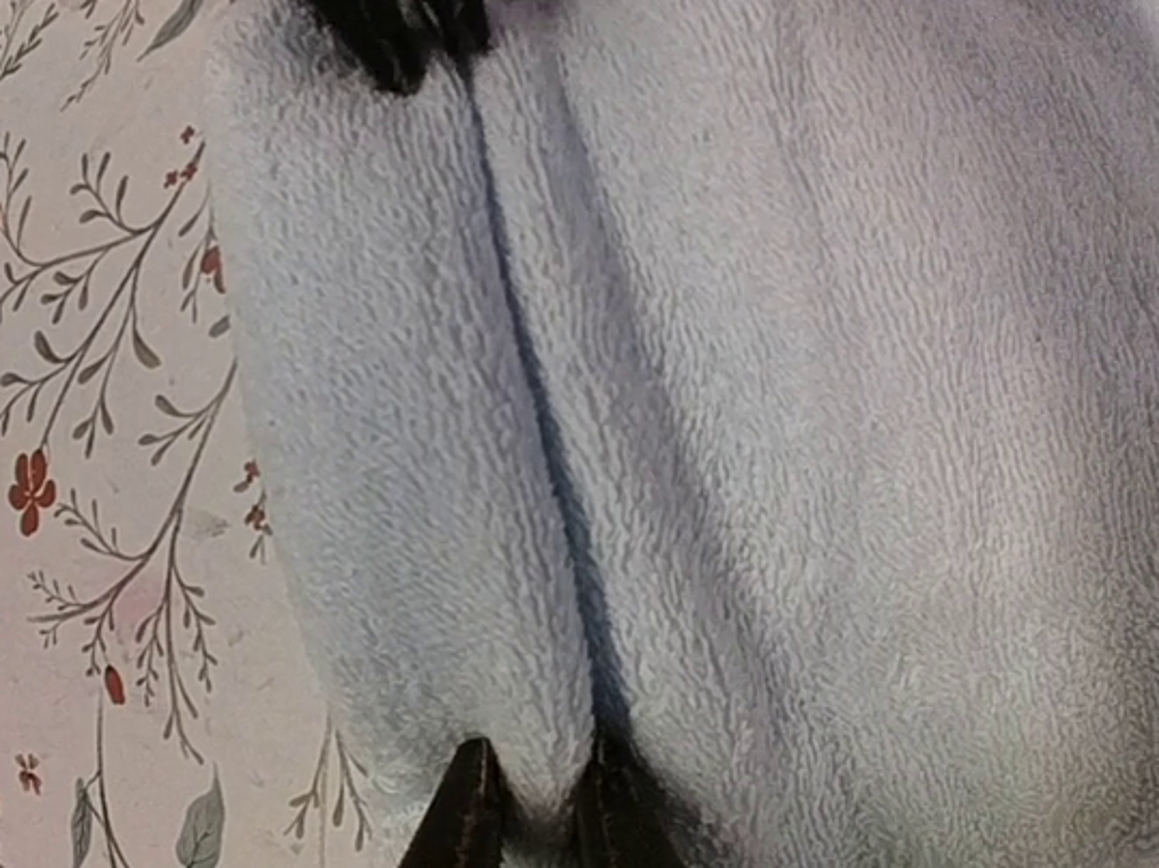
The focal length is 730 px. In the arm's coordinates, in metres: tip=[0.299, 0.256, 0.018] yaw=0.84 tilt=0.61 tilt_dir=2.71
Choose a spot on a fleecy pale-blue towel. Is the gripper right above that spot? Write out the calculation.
Fleecy pale-blue towel: at (798, 467)
Going straight down, the gripper lands at: (542, 759)
Gap right in the picture: about 0.037 m
Gap up in the picture: about 0.041 m
Picture right, in the arm's axes = (cos(yaw), sin(yaw)) = (cos(0.84), sin(0.84)) = (0.667, 0.745)
Picture up, in the arm's axes = (-sin(yaw), cos(yaw)) = (-0.745, 0.667)
Move = gap right * picture right + gap up * picture up = 0.037 * (0.667, 0.745) + 0.041 * (-0.745, 0.667) = (-0.006, 0.055) m
Target = tip + move = (0.299, 0.256) + (-0.006, 0.055) = (0.293, 0.311) m
Length of the move = sqrt((-0.006)^2 + 0.055^2) = 0.055 m
Lined up (within 0.02 m)? 0.055 >= 0.02, so no
